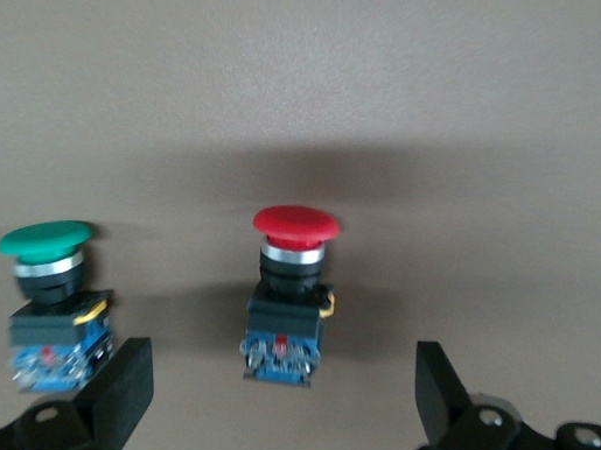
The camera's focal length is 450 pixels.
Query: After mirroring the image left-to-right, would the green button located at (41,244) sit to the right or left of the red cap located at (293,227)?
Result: Right
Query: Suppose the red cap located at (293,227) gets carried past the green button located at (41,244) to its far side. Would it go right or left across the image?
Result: Left
